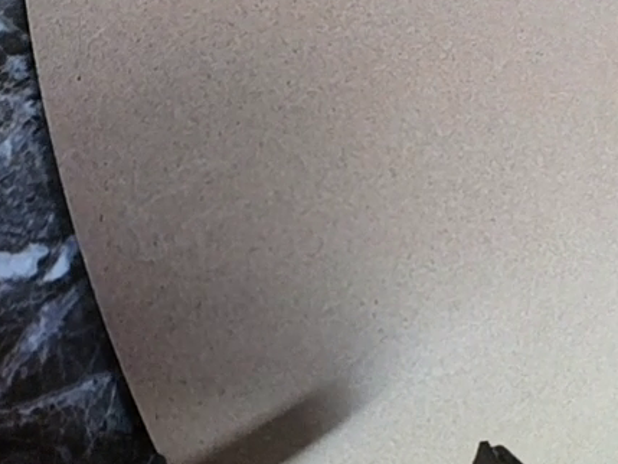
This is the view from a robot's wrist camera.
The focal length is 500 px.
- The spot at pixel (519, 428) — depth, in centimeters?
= 15.2
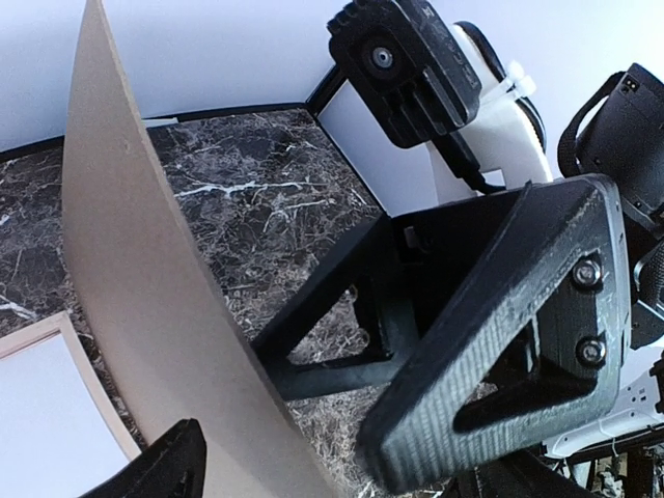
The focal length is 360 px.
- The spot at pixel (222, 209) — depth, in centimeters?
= 47.4
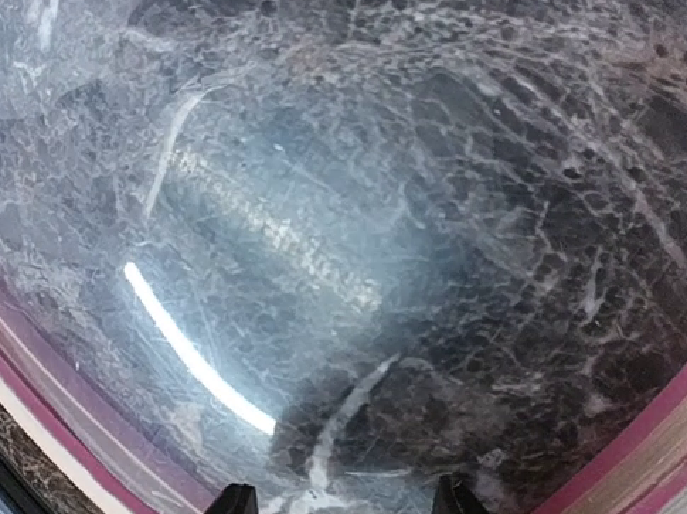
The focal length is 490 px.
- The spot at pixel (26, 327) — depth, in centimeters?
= 13.6
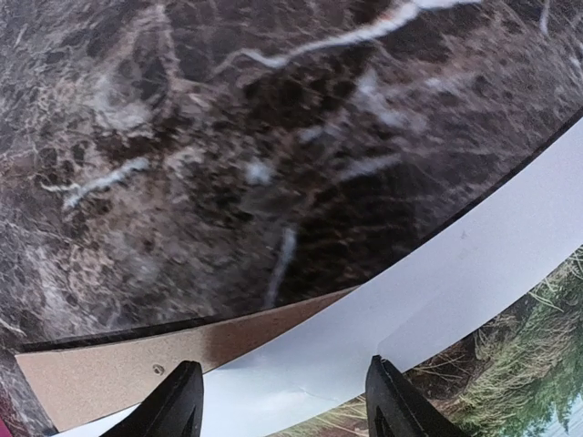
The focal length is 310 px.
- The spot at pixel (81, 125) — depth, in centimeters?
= 10.1
